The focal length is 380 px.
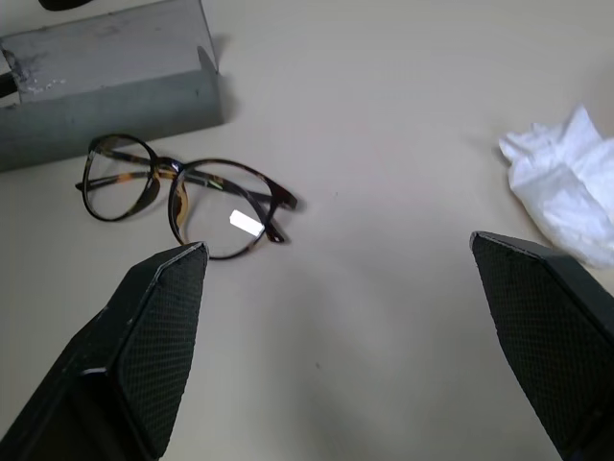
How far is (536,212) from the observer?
17.6cm

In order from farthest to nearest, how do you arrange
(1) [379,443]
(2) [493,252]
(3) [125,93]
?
(3) [125,93] → (1) [379,443] → (2) [493,252]

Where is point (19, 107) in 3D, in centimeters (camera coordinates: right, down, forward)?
(-16.1, -7.1, 21.2)

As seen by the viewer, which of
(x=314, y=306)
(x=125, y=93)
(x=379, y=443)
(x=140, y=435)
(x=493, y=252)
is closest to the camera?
(x=140, y=435)

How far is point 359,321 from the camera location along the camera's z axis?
0.151 metres

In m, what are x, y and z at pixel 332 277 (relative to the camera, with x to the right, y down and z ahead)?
(0.013, 0.020, 0.167)

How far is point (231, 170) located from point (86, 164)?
0.279 feet

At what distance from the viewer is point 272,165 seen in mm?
217

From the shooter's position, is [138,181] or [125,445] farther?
[138,181]

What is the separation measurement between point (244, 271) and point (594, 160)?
16.8 cm

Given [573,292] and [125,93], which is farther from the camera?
[125,93]

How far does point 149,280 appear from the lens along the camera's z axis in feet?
0.227

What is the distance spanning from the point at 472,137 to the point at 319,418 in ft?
0.569

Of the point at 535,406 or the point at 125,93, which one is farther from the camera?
the point at 125,93

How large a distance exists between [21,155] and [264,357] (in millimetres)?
192

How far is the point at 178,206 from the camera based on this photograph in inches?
7.81

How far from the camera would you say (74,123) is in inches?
8.57

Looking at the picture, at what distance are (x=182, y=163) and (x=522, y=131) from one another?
19.9 centimetres

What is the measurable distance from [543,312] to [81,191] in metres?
0.235

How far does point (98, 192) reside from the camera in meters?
0.218

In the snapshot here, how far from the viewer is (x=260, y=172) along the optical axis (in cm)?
21.4

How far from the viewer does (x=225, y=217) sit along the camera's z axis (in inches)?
7.74

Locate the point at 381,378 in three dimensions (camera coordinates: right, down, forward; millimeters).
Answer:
(28, 53, 135)
